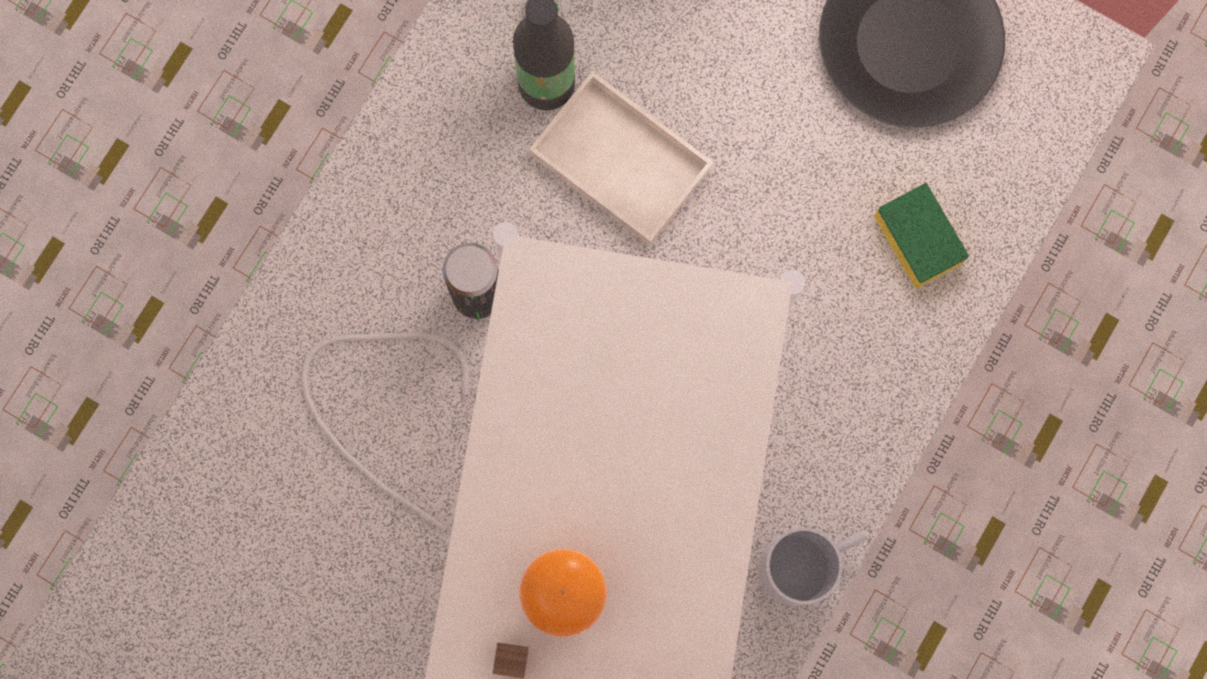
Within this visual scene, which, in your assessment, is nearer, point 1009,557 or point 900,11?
point 900,11

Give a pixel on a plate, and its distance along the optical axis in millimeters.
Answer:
(912, 56), 1970 millimeters

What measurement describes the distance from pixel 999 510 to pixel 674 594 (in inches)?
54.11

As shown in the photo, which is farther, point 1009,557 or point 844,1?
point 1009,557

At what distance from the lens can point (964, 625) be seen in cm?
261.6

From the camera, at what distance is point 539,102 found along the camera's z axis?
1938 mm

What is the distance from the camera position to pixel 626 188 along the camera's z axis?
1946 millimetres

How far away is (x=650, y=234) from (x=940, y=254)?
0.972 feet

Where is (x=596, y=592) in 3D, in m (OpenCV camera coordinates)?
(-0.005, 0.178, 1.317)

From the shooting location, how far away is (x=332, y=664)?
186.9cm

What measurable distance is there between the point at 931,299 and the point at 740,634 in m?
0.396

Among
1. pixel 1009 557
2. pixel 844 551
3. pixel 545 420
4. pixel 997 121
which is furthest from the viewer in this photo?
pixel 1009 557

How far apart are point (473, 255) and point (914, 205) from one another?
45.9cm

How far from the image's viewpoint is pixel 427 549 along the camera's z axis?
188.8 centimetres

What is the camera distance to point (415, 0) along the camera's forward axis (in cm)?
275.5

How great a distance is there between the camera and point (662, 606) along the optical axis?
136.4 centimetres

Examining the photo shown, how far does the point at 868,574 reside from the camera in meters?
2.626

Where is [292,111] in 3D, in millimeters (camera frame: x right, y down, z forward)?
(-452, -331, 2727)

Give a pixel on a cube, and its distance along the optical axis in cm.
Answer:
[510, 660], 133.5 cm
